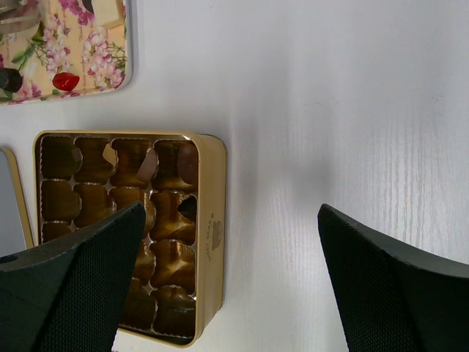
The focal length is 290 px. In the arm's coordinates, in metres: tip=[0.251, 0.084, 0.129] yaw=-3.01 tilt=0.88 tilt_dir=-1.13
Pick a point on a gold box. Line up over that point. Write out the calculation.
Gold box: pixel (91, 172)
Where the gripper would land: (276, 190)
Offset right in the image ~ -0.173 m
Offset up in the image ~ 0.014 m
Image right, in the arm's axes = (cos(yaw), sin(yaw)) = (cos(-3.01), sin(-3.01)) = (-0.991, -0.131)
Image up, in the arm's axes = (-sin(yaw), cos(yaw)) = (0.131, -0.991)
Move = offset right * image right + offset up * image up = -0.173 * (-0.991, -0.131) + 0.014 * (0.131, -0.991) = (0.173, 0.009) m
New position = tip + move = (0.251, 0.084) + (0.173, 0.009) = (0.424, 0.093) m
Length of the move = sqrt(0.173**2 + 0.009**2) = 0.173 m
Lined up before the move (within 0.02 m)? 0.173 >= 0.02, so no
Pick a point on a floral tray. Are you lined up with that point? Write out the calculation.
Floral tray: pixel (67, 43)
Where the gripper would land: (276, 190)
Offset right in the image ~ -0.235 m
Offset up in the image ~ 0.156 m
Image right, in the arm's axes = (cos(yaw), sin(yaw)) = (cos(-3.01), sin(-3.01)) = (-0.991, -0.131)
Image up, in the arm's axes = (-sin(yaw), cos(yaw)) = (0.131, -0.991)
Move = offset right * image right + offset up * image up = -0.235 * (-0.991, -0.131) + 0.156 * (0.131, -0.991) = (0.253, -0.124) m
New position = tip + move = (0.251, 0.084) + (0.253, -0.124) = (0.504, -0.040) m
Length of the move = sqrt(0.253**2 + (-0.124)**2) = 0.282 m
Lined up (within 0.02 m)? 0.282 >= 0.02, so no
